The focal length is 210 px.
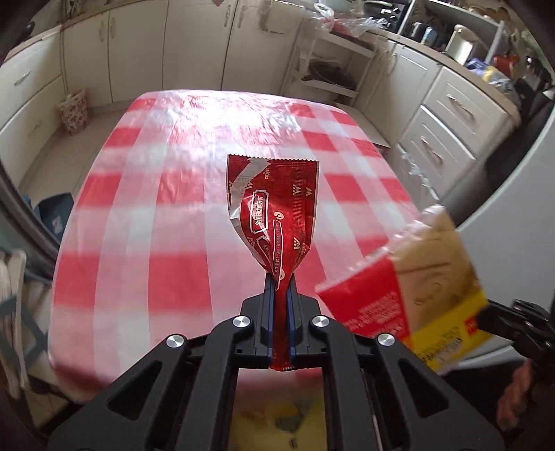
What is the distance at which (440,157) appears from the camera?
1.924ft

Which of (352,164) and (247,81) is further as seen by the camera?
(247,81)

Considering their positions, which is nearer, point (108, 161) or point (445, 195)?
point (108, 161)

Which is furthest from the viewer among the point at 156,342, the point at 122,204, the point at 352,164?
the point at 352,164

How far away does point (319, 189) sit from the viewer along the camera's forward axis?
0.273m

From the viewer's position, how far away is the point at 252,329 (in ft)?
0.247

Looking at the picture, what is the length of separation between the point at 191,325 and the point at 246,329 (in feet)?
0.320

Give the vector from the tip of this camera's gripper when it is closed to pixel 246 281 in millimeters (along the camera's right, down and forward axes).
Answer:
(-26, 14, 49)

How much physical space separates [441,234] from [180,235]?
0.688 ft

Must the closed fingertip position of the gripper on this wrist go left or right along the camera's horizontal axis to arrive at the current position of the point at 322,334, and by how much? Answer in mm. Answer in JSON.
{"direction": "right", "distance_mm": 17}

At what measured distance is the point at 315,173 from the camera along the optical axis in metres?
0.150

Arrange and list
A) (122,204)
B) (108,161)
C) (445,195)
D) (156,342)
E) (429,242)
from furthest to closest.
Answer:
(445,195)
(108,161)
(122,204)
(156,342)
(429,242)

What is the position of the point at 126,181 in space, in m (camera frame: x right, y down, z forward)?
(-0.178, -0.052, 0.204)

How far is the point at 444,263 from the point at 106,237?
0.277 meters

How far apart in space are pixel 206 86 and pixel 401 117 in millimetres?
1065

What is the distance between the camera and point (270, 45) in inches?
34.25

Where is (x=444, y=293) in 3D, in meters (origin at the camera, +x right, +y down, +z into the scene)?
(0.108, 0.044, 0.101)

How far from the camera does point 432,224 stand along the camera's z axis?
4.11 inches

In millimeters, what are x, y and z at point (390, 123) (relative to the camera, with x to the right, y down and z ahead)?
(535, -482, 823)

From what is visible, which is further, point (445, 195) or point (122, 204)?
point (445, 195)

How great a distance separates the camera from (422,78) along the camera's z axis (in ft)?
1.867

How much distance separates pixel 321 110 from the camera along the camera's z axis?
434 millimetres

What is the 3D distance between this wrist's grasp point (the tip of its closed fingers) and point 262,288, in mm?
55

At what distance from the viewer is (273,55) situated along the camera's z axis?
0.931m

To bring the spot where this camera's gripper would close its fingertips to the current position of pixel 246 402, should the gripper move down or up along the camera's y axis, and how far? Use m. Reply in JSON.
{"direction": "down", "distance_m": 0.101}

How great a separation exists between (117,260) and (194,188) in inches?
4.49

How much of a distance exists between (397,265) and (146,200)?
234 millimetres
